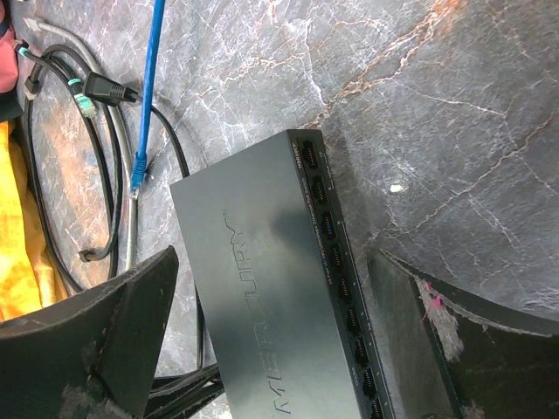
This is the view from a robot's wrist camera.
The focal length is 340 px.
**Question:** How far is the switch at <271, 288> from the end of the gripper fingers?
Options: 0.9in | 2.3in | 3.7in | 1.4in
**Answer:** 0.9in

